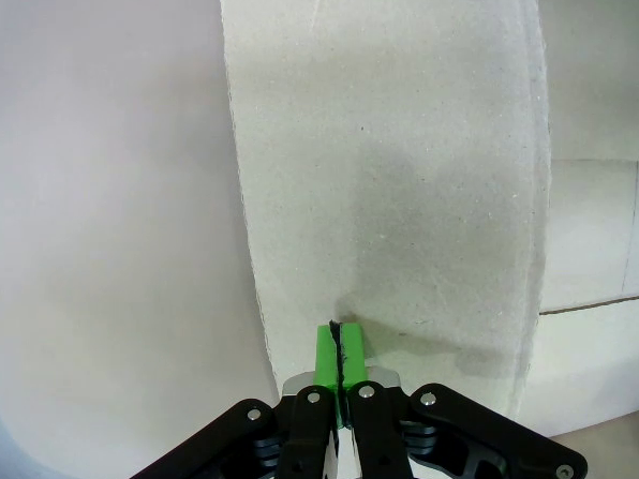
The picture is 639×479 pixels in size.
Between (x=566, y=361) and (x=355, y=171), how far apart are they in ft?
0.693

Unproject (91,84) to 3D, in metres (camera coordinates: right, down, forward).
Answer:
(-0.136, -0.093, 0.191)

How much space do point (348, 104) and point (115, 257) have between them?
178 millimetres

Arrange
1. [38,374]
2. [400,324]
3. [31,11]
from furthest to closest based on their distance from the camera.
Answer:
[38,374], [31,11], [400,324]

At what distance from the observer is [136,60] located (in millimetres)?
186

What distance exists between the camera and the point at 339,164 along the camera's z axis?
0.461 feet

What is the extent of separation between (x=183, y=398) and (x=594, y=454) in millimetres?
325

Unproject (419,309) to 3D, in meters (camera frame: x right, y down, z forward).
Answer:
(0.040, 0.028, 0.151)

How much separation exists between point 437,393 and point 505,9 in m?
0.132

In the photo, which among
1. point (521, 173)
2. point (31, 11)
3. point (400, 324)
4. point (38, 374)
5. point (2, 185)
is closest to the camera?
point (521, 173)

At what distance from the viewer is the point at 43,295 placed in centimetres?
24.0

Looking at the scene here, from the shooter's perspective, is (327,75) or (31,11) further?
(31,11)

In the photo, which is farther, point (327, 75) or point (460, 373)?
point (460, 373)

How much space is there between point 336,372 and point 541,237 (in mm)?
94

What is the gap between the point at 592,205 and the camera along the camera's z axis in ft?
0.624

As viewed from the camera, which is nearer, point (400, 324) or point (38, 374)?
point (400, 324)

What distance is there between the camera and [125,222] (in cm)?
21.6

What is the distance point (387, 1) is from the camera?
0.391 feet

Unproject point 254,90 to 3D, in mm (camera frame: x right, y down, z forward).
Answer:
(-24, -56, 138)

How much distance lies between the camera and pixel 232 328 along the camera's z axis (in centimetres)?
23.2

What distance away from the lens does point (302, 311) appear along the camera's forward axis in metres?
0.161

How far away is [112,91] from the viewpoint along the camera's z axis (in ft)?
0.630

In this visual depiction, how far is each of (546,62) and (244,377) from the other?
0.264 meters
